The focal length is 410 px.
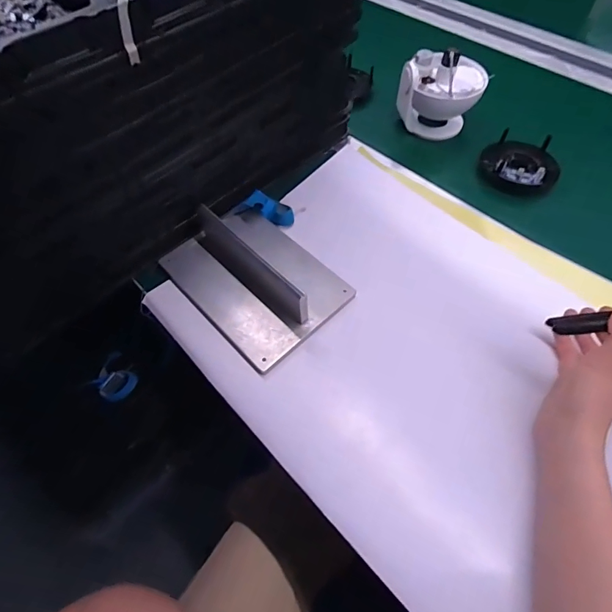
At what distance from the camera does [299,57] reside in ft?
1.511

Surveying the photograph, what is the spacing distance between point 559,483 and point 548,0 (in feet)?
4.784

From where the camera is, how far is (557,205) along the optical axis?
812mm

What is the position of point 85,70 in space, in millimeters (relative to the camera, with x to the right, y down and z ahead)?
(-179, -192, 319)

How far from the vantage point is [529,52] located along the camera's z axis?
29.76 inches

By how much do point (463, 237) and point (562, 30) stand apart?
46.59 inches

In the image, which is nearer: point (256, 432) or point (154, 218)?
point (256, 432)

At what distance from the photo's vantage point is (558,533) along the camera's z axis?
32.4 cm

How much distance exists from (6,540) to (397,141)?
0.853 m

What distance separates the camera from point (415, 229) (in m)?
0.529

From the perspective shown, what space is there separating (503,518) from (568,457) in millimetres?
85

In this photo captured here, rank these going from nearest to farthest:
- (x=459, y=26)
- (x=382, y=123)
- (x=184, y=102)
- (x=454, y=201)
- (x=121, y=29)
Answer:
(x=121, y=29) → (x=184, y=102) → (x=454, y=201) → (x=382, y=123) → (x=459, y=26)

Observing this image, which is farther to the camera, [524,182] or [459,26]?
[459,26]

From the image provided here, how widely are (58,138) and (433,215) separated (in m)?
0.427

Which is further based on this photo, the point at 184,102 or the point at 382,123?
the point at 382,123

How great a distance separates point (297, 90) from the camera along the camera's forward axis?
1.624 ft

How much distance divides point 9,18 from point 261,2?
0.223 meters

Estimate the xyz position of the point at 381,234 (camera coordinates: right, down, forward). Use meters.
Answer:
(0.097, -0.095, 0.530)

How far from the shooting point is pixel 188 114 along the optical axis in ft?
1.320

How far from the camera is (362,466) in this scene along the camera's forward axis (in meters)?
0.417

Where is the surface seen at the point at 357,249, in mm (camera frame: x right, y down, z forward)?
(64, -74, 523)

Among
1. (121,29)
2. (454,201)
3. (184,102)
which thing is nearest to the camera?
(121,29)

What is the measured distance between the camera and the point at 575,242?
821 mm
